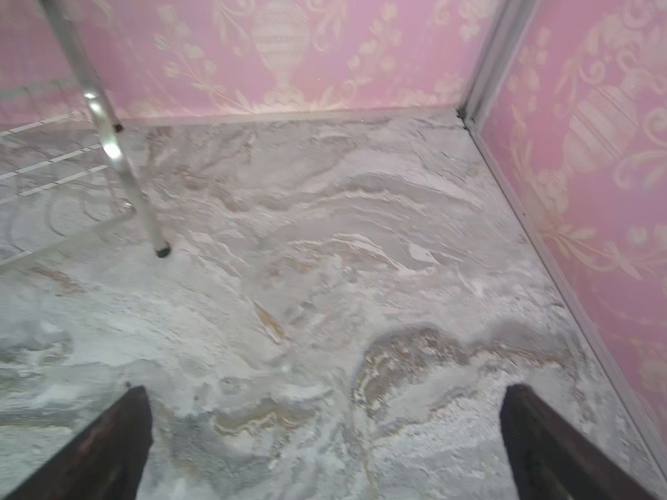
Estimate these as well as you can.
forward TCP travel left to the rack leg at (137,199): 9.5 inches
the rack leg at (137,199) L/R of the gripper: Left
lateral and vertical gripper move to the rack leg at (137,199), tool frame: Left: 6.7 inches, then down: 2.4 inches
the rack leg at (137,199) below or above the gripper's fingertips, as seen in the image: Above
